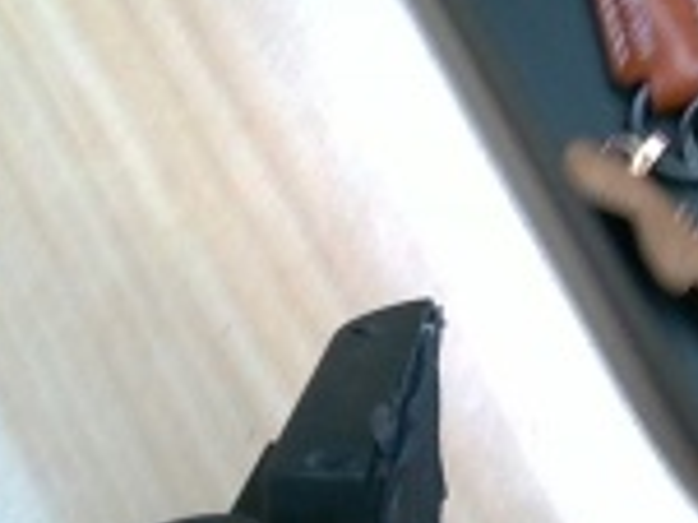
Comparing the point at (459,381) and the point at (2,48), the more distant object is the point at (2,48).
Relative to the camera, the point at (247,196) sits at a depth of 23.6 cm.
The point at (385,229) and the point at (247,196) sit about 3.2 cm from each other.
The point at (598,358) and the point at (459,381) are 3.1 cm apart.
